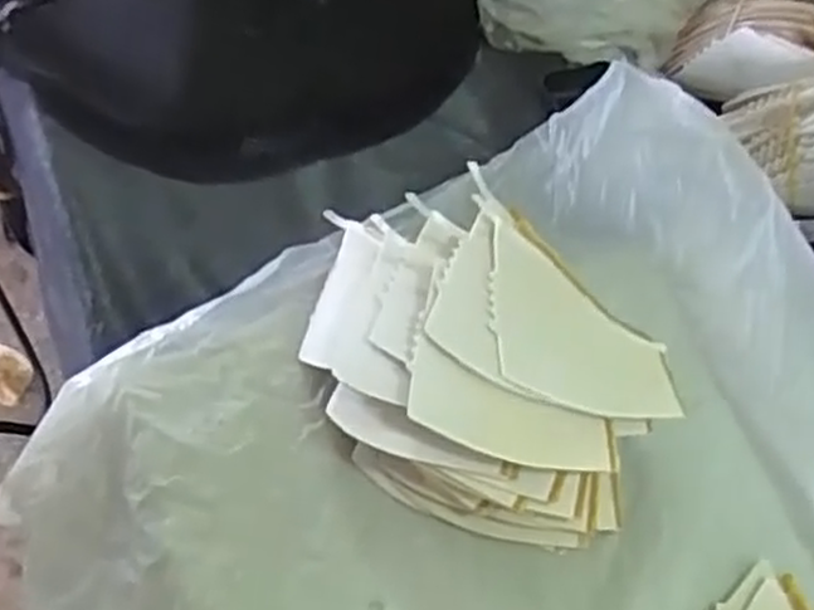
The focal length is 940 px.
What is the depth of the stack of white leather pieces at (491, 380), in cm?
38.0
